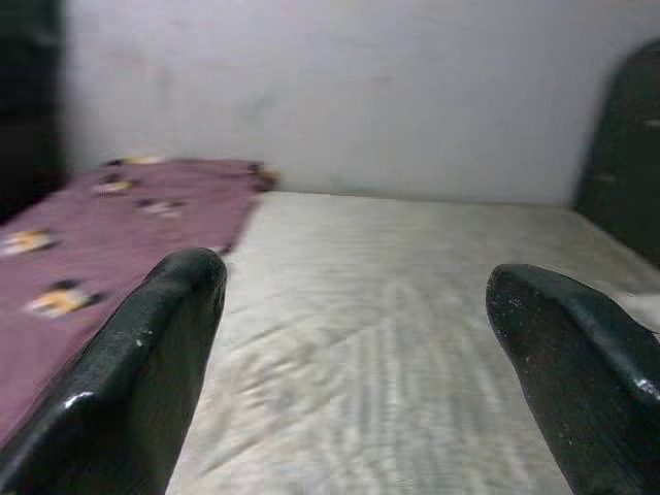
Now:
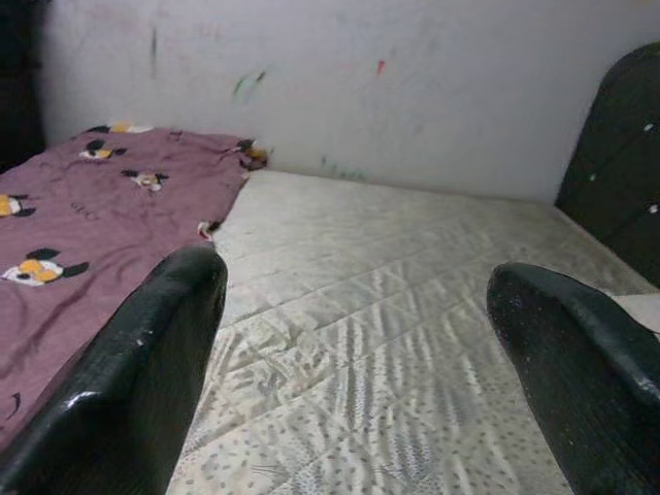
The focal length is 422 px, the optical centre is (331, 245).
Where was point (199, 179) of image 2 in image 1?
[212, 205]
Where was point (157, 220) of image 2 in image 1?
[171, 246]
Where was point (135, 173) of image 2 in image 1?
[151, 202]
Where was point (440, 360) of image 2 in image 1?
[457, 371]
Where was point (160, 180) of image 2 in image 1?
[175, 208]
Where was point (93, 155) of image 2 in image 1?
[111, 187]
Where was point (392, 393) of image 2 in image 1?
[406, 406]
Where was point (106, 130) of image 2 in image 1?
[123, 163]
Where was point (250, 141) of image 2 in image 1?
[260, 164]
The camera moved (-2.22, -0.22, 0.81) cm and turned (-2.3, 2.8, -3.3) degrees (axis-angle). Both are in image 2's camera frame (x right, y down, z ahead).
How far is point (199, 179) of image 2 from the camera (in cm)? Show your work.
Match in image 1: (212, 205)
Lens distortion: small
Without the rotation = (212, 205) rotated by (2.3, -2.8, 3.3) degrees = (192, 180)
Parallax in x = 192 - 199 = -7 px, too small to triangulate
Depth by eye ~ 118.8 cm
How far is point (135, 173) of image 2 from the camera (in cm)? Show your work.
Match in image 1: (151, 202)
Lens distortion: small
Without the rotation = (151, 202) rotated by (2.3, -2.8, 3.3) degrees = (128, 172)
Parallax in x = 128 - 135 = -7 px, too small to triangulate
Depth by eye ~ 114.5 cm
